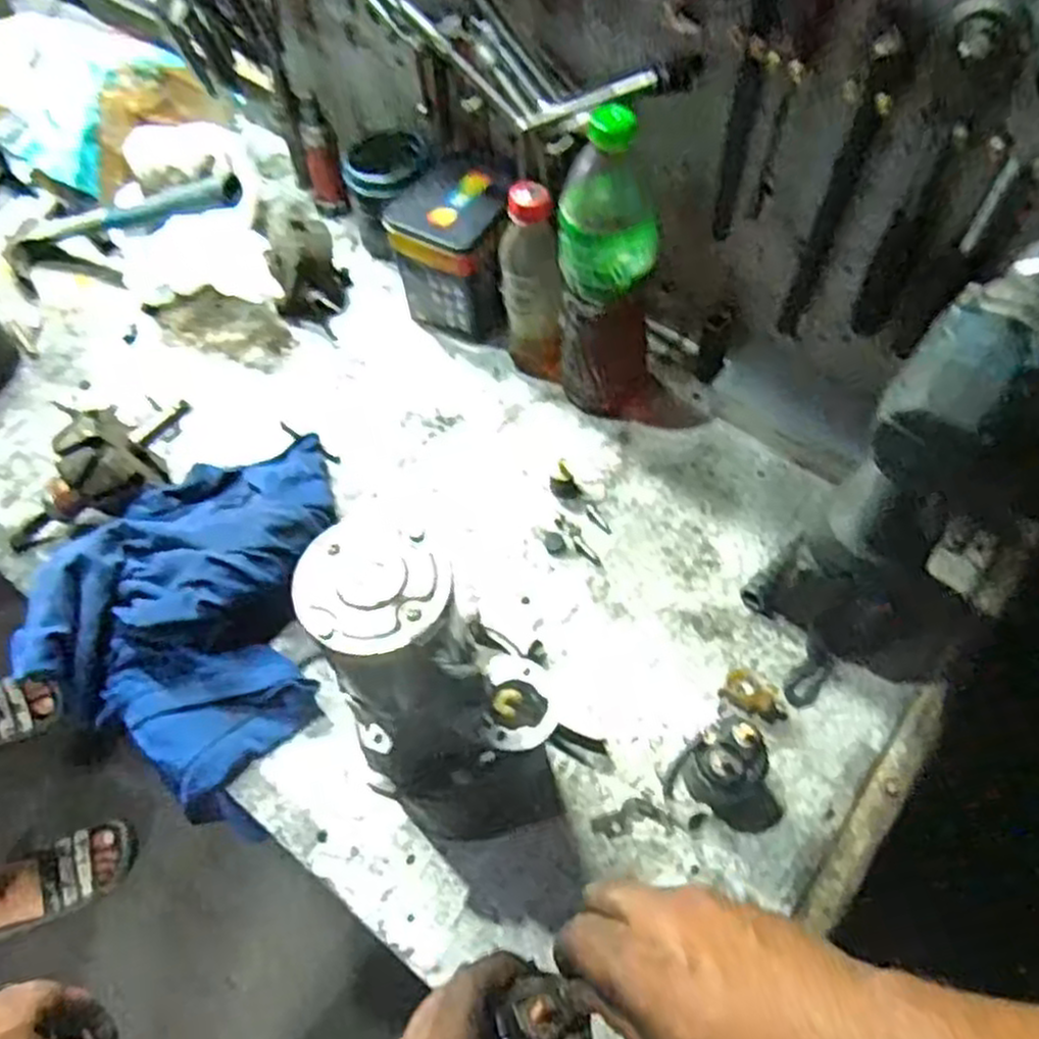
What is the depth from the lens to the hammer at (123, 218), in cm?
84.7
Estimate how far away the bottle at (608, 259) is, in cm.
66.4
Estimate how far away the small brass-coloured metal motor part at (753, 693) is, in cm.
60.2
